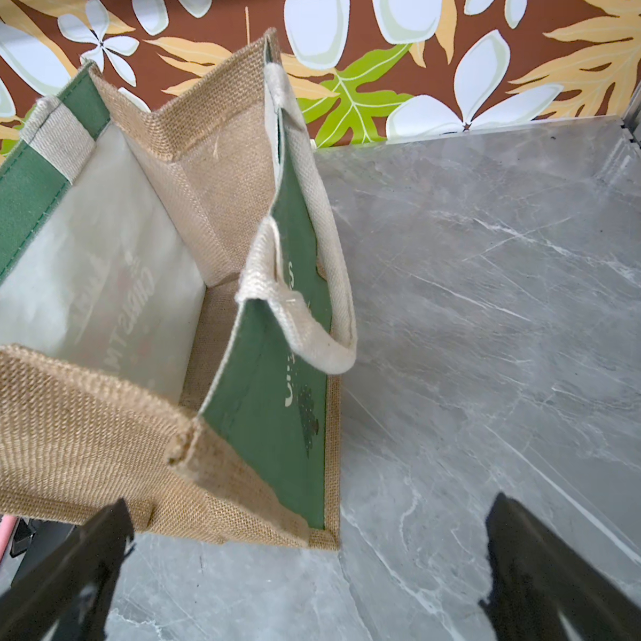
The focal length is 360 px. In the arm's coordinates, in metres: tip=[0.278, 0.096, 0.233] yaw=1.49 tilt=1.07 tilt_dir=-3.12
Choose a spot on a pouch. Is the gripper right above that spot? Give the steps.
Pouch: pixel (39, 398)
Going straight down, the gripper lands at: (350, 563)
Gap right in the image ≈ -0.094 m
Gap up in the image ≈ 0.038 m
Image right, in the arm's axes = (cos(yaw), sin(yaw)) = (cos(1.49), sin(1.49)) = (0.081, 0.997)
Image up, in the arm's axes = (-sin(yaw), cos(yaw)) = (-0.997, 0.081)
Move = gap right × image right + gap up × image up = -0.094 × (0.081, 0.997) + 0.038 × (-0.997, 0.081) = (-0.045, -0.091) m
Target = tip + move = (0.278, 0.096) + (-0.045, -0.091) = (0.233, 0.005) m
Length of the move = √((-0.045)² + (-0.091)²) = 0.102 m
Lined up (within 0.02 m)? 0.102 ≥ 0.02, so no
